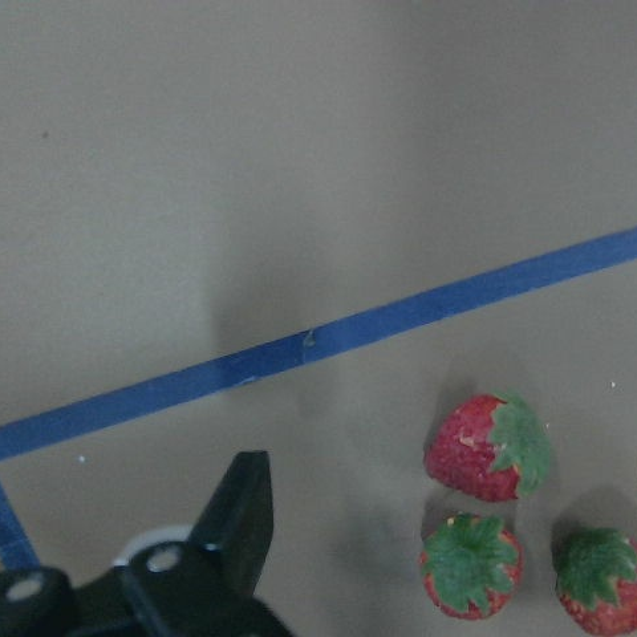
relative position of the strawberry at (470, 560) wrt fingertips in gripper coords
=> right: 0.5 centimetres, down: 3.6 centimetres and forward: 1.4 centimetres
